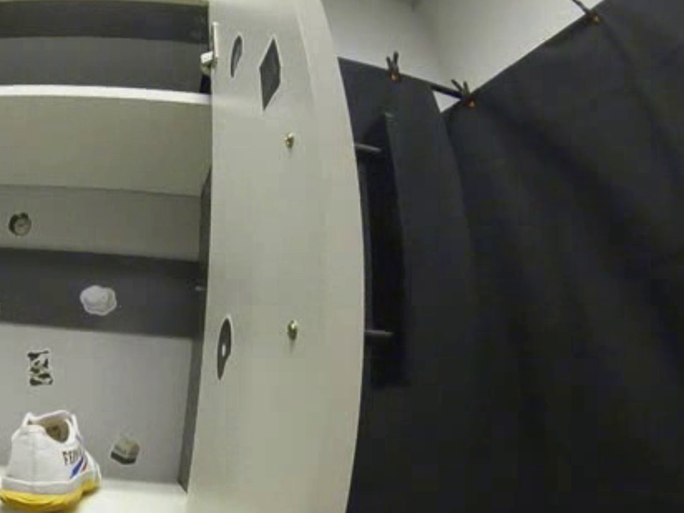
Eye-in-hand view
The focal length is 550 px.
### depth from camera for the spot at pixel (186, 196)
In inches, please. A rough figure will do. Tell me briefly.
The spot at pixel (186, 196) lies at roughly 30 in from the camera.

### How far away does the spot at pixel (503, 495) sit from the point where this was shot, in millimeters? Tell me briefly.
In this image, the depth of the spot at pixel (503, 495) is roughly 837 mm.

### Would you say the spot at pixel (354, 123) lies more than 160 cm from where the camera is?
No.

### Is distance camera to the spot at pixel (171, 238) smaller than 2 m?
Yes.

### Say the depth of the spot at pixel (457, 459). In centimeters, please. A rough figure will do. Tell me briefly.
The distance from the camera to the spot at pixel (457, 459) is 90 cm.

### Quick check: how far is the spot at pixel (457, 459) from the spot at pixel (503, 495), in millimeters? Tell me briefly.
The distance from the spot at pixel (457, 459) to the spot at pixel (503, 495) is 121 mm.

